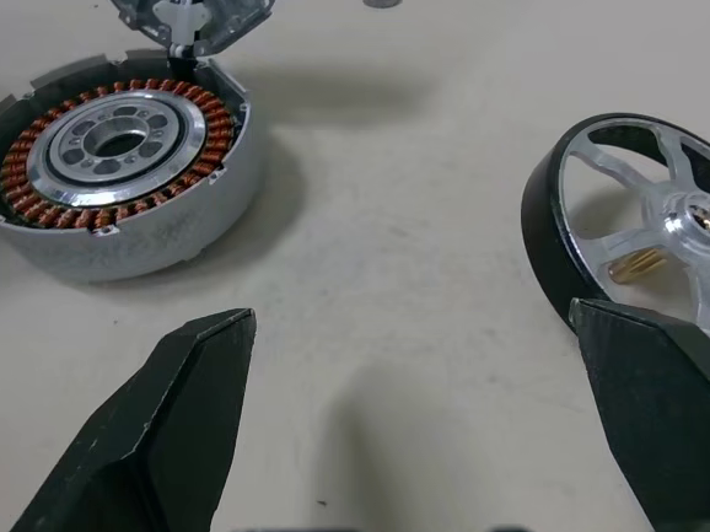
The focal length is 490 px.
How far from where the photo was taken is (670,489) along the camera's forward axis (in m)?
0.070

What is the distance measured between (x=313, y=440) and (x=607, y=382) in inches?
3.11

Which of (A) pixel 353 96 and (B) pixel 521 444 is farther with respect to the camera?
(A) pixel 353 96

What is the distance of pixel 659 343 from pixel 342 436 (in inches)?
3.43

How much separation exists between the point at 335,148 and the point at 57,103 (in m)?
0.106

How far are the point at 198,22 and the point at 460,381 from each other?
0.158 m

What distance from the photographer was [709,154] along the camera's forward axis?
157 mm

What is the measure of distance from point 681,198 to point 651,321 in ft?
0.260

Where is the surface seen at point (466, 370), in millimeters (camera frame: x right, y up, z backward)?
(34, -32, -146)

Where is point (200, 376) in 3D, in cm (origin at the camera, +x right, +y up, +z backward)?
(-2.3, -1.7, -7.3)

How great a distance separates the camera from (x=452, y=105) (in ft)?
0.711

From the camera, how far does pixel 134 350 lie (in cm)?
15.0

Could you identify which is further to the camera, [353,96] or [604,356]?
[353,96]

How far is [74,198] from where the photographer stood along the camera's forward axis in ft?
0.494

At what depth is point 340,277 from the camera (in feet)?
0.537

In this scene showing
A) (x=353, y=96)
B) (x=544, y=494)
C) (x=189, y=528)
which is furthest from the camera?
(x=353, y=96)

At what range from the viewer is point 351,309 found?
0.157 m

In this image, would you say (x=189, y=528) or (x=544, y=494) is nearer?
(x=189, y=528)

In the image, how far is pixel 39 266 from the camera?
0.503ft

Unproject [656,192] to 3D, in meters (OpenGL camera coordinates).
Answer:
(0.087, 0.021, -0.138)

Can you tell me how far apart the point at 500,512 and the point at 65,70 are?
208mm

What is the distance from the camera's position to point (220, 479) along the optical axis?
79 mm

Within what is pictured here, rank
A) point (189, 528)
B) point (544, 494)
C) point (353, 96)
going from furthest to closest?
1. point (353, 96)
2. point (544, 494)
3. point (189, 528)
